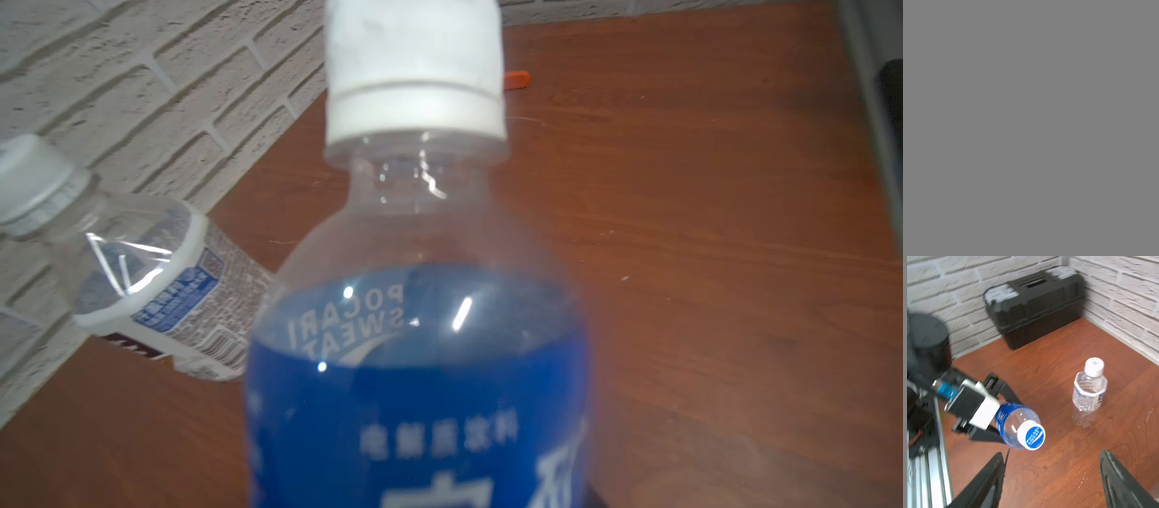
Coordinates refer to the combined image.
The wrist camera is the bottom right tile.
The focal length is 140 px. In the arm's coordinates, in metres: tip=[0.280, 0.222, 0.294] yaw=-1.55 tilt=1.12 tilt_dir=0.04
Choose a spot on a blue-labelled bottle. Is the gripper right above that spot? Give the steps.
Blue-labelled bottle: pixel (1016, 422)
Going straight down, the gripper lands at: (1059, 486)
Offset right in the image ~ -0.048 m
Offset up in the image ~ 0.048 m
Image right, in the arm's axes = (cos(yaw), sin(yaw)) = (cos(-1.55), sin(-1.55)) = (0.021, -1.000)
Image up, in the arm's axes = (-sin(yaw), cos(yaw)) = (1.000, 0.021)
Move = offset right * image right + offset up * image up = -0.048 * (0.021, -1.000) + 0.048 * (1.000, 0.021) = (0.047, 0.049) m
New position = tip + move = (0.280, 0.222) + (0.047, 0.049) = (0.327, 0.271) m
Length of the move = sqrt(0.047**2 + 0.049**2) = 0.068 m
Lined up (within 0.02 m)? 0.068 >= 0.02, so no
